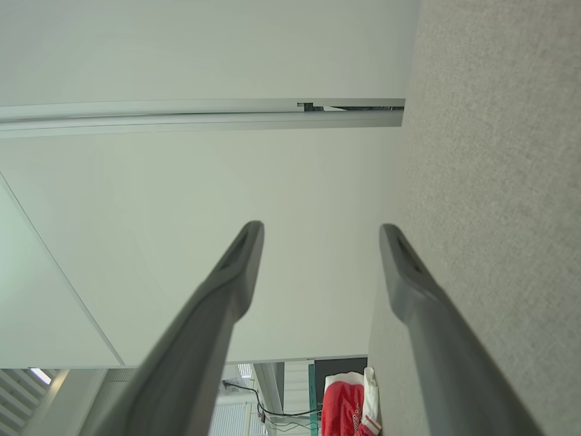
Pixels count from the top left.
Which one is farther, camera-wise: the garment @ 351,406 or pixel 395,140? pixel 395,140
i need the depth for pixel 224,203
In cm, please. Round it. 80
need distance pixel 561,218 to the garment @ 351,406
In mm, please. 582
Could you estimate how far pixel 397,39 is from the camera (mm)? 554
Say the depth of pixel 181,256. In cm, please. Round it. 91
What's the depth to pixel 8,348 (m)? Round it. 1.22
